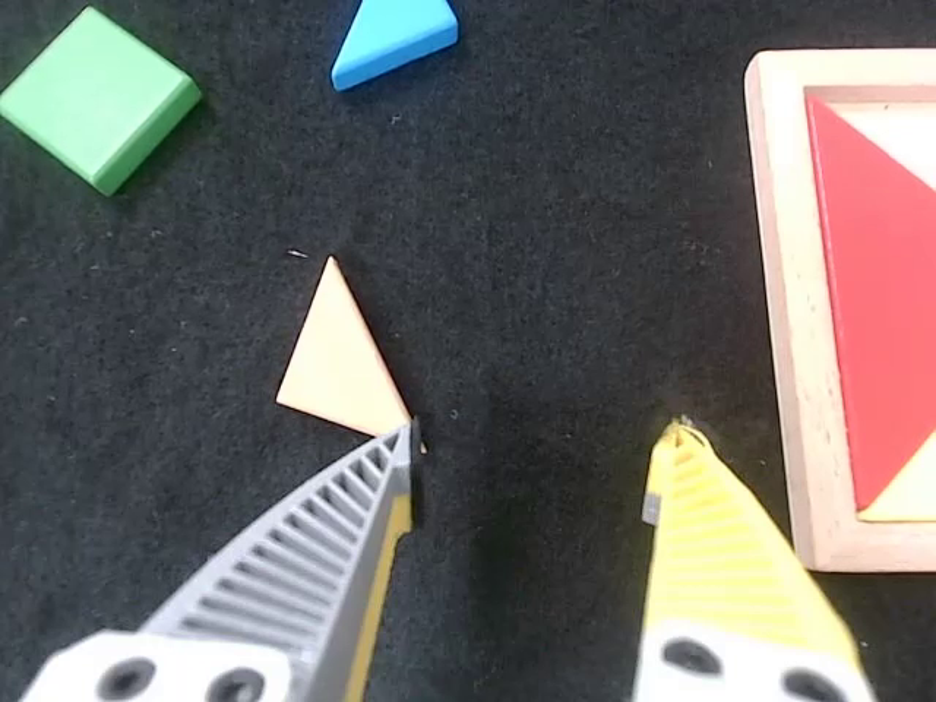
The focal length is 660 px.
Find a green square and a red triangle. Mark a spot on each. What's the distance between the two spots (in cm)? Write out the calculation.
Green square: at (101, 95), depth ~ 15.9 cm
Red triangle: at (878, 280), depth ~ 14.7 cm
Difference across the image ~ 18.3 cm
Depth difference = 15.9 - 14.7 = 1.2 cm
Total distance = sqrt(difference across the image**2 + depth difference**2) = sqrt(18.3**2 + 1.2**2) = 18.3 cm
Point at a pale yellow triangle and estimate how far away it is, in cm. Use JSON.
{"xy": [340, 359], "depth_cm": 14.5}
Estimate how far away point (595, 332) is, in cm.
15.3
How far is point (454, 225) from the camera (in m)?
0.160
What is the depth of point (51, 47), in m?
0.162
